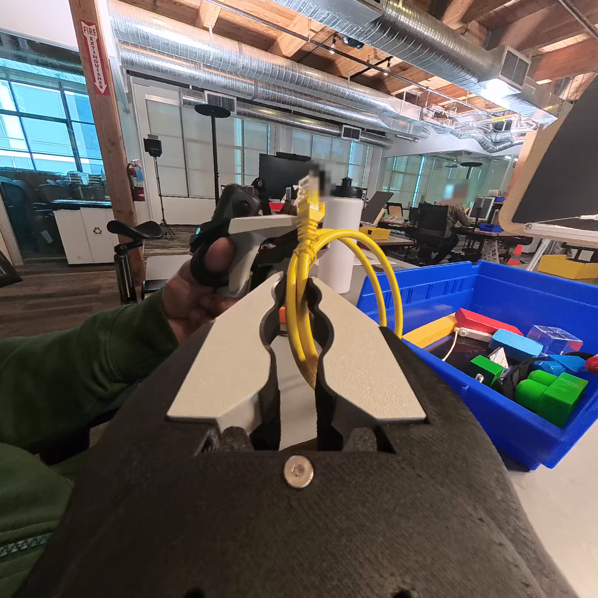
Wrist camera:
Looking at this photo, what's the depth of the spot at (381, 319) (centimeters)? Use a full sentence. -> Relative to the camera, the spot at (381, 319) sits at a depth of 21.4 cm.
Looking at this photo, what's the depth of the desk at (563, 505) (centimeters)? Use a full sentence. -> Relative to the camera, the desk at (563, 505) sits at a depth of 17.7 cm.
Looking at this photo, what's the depth of the spot at (16, 230) (centimeters)? Use a full sentence. -> Relative to the camera, the spot at (16, 230) sits at a depth of 336.3 cm.
Looking at this photo, what's the depth of the spot at (295, 404) (centimeters)? Use a full sentence. -> Relative to the camera, the spot at (295, 404) sits at a depth of 24.4 cm.
Looking at this photo, what's the depth of the spot at (277, 40) (centimeters)? Use a full sentence. -> Relative to the camera, the spot at (277, 40) sits at a depth of 404.1 cm.
